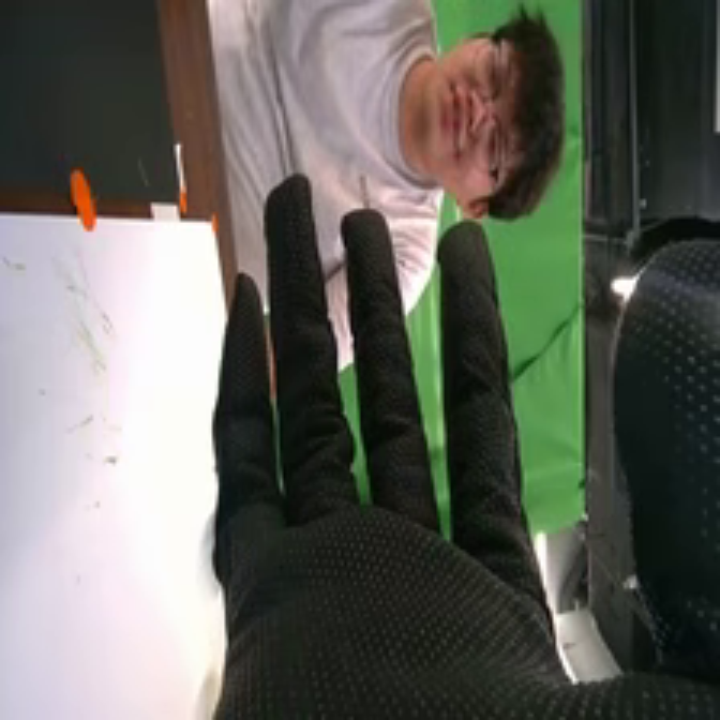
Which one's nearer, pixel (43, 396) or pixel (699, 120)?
pixel (43, 396)

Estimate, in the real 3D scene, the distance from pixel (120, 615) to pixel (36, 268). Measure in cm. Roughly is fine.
approx. 12 centimetres

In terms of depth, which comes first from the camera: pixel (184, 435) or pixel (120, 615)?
pixel (120, 615)

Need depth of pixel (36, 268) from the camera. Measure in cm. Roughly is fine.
approx. 18 centimetres

